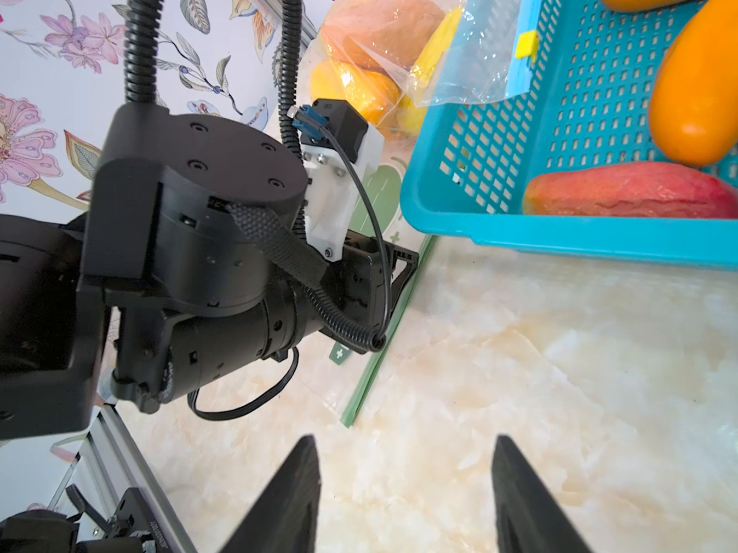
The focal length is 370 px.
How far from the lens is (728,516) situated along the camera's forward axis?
16.6 cm

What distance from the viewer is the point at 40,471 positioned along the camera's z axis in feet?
2.079

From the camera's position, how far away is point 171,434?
1.655 feet

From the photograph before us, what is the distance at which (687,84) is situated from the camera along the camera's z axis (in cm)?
18.8

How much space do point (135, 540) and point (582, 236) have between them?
0.499 m

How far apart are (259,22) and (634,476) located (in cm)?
84.2

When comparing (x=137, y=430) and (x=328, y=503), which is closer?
(x=328, y=503)

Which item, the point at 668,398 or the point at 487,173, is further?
the point at 487,173

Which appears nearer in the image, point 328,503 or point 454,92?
point 454,92

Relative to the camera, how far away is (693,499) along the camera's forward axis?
175 millimetres

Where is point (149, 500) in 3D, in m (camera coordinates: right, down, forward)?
(-0.243, 0.234, 0.463)

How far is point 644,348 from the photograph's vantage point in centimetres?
20.9

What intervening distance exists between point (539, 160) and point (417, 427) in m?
0.226

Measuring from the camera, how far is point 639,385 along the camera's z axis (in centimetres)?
20.5

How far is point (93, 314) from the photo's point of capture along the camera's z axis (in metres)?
0.148

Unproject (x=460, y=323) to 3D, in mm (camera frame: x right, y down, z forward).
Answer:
(76, 34, 295)

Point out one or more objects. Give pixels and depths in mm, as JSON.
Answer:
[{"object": "red mango", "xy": [634, 196], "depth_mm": 191}]

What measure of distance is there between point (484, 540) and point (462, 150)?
23.8 centimetres
